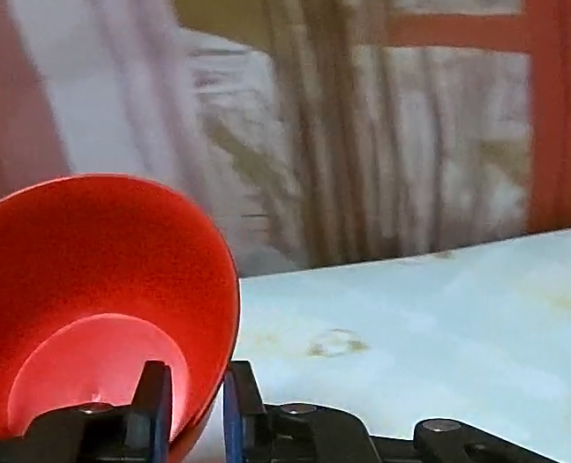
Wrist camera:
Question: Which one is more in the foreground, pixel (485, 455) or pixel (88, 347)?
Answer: Pixel (485, 455)

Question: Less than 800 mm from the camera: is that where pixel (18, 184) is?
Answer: Yes

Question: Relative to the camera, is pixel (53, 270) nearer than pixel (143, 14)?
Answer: Yes

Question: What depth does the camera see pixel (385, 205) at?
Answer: 412 mm

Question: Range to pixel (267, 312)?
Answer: 361 mm

